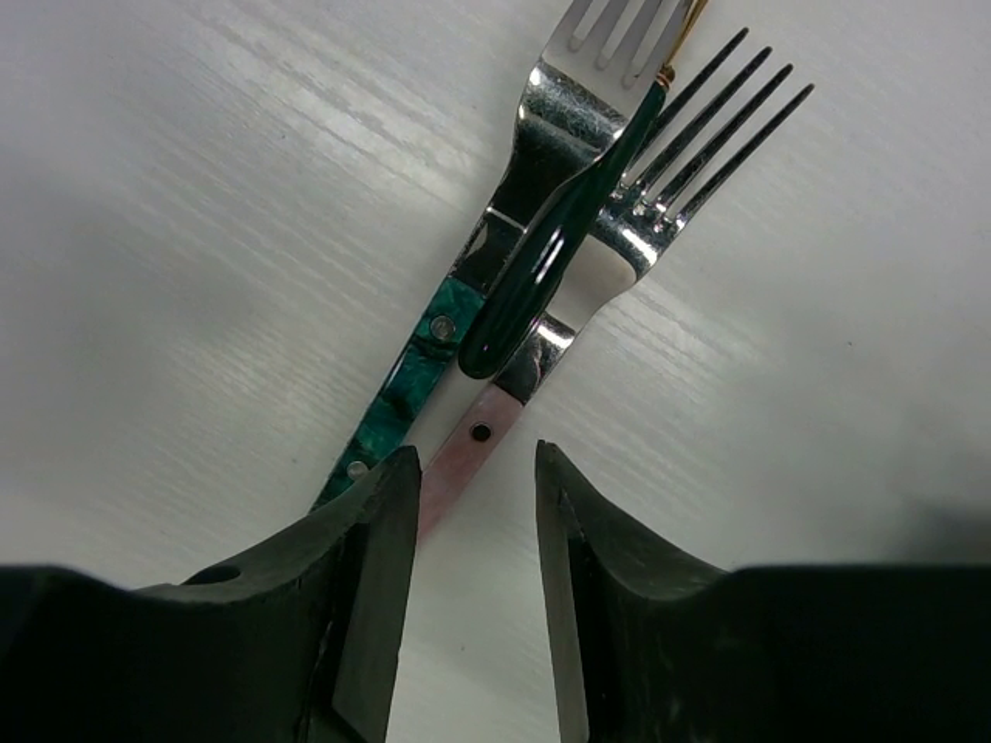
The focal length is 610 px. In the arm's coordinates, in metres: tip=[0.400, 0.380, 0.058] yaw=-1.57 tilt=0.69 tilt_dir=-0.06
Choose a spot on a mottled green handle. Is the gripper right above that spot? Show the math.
Mottled green handle: at (431, 347)
Where the gripper would land: (476, 434)
Gap right in the image ~ -0.012 m
Gap up in the image ~ 0.024 m
Image right, in the arm's axes = (cos(yaw), sin(yaw)) = (cos(-1.57), sin(-1.57)) = (0.001, -1.000)
Image up, in the arm's axes = (-sin(yaw), cos(yaw)) = (1.000, 0.001)
Move = gap right * image right + gap up * image up = -0.012 * (0.001, -1.000) + 0.024 * (1.000, 0.001) = (0.024, 0.012) m
New position = tip + move = (0.400, 0.380) + (0.024, 0.012) = (0.424, 0.392) m
Length of the move = sqrt(0.024**2 + 0.012**2) = 0.027 m
Lined up (within 0.02 m)? 0.027 >= 0.02, so no
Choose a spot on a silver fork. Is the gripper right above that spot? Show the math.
Silver fork: at (638, 225)
Where the gripper would land: (476, 434)
Gap right in the image ~ 0.042 m
Gap up in the image ~ 0.055 m
Image right, in the arm's axes = (cos(yaw), sin(yaw)) = (cos(-1.57), sin(-1.57)) = (0.001, -1.000)
Image up, in the arm's axes = (-sin(yaw), cos(yaw)) = (1.000, 0.001)
Move = gap right * image right + gap up * image up = 0.042 * (0.001, -1.000) + 0.055 * (1.000, 0.001) = (0.055, -0.042) m
New position = tip + move = (0.400, 0.380) + (0.055, -0.042) = (0.455, 0.338) m
Length of the move = sqrt(0.055**2 + (-0.042)**2) = 0.069 m
Lined up (within 0.02 m)? 0.069 >= 0.02, so no
